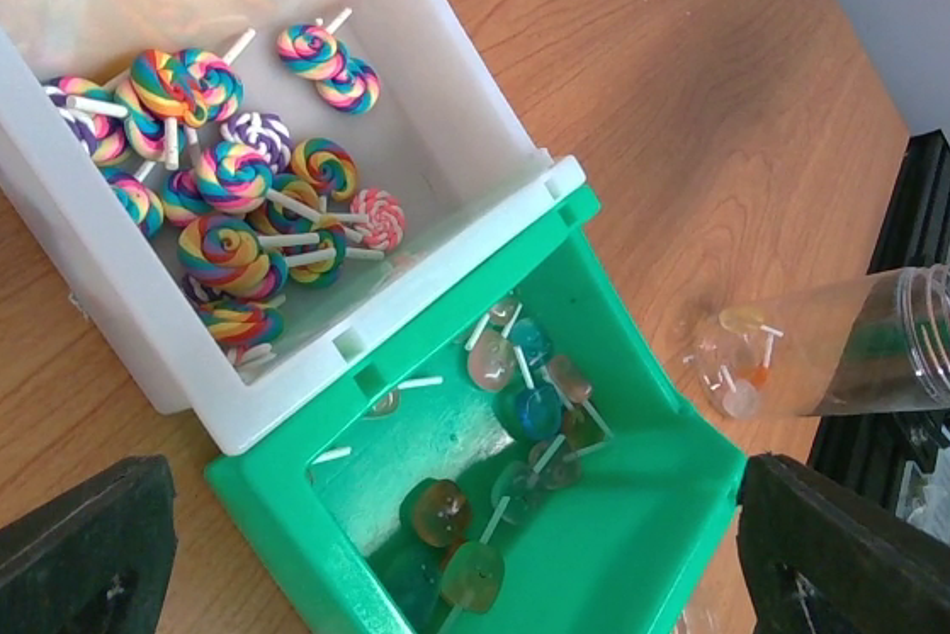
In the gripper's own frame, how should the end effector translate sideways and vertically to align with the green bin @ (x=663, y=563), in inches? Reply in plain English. To line the gripper up with the green bin @ (x=663, y=563) in its own frame, it should move 2.5 in to the right and 3.9 in down.
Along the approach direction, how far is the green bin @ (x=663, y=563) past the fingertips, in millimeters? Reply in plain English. Along the tool axis, the green bin @ (x=663, y=563) sits beyond the tool tip by 75 mm.
